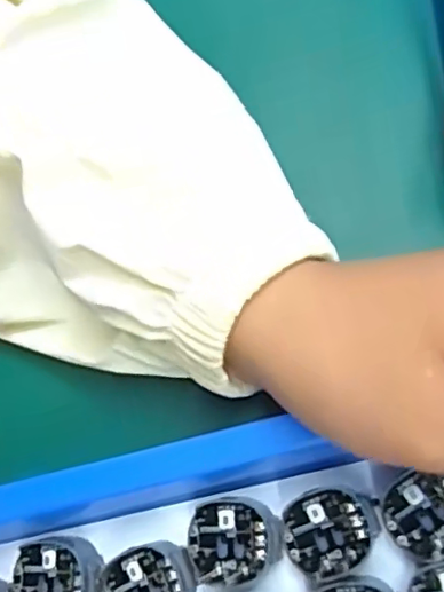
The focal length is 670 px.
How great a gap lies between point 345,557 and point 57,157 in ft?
0.466

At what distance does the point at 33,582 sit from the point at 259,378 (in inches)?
4.08

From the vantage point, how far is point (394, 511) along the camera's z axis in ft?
0.642

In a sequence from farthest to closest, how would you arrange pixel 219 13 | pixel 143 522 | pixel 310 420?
pixel 219 13
pixel 143 522
pixel 310 420

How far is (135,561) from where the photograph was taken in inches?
8.30

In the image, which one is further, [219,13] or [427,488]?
[219,13]

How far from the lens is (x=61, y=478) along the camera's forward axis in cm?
20.7

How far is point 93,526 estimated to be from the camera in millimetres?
226

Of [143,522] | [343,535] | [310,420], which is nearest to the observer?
[310,420]

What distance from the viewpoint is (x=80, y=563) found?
0.215m

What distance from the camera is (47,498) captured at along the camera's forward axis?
0.208 metres

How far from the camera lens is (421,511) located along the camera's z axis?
193 mm

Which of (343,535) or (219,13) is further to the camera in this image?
(219,13)

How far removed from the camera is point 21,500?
8.27 inches

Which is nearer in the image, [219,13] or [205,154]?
[205,154]

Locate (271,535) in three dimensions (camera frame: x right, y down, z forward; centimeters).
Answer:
(1.5, 7.3, 20.4)

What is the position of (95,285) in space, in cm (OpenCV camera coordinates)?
(-3.6, -0.3, 19.3)

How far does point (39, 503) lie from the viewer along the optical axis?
20.9 centimetres

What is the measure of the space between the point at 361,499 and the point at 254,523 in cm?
3.3

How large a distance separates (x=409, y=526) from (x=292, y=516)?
35 mm

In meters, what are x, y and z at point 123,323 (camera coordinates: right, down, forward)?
(-0.029, 0.008, 0.197)

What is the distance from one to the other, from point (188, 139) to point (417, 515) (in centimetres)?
13.6

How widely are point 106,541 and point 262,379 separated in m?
0.086
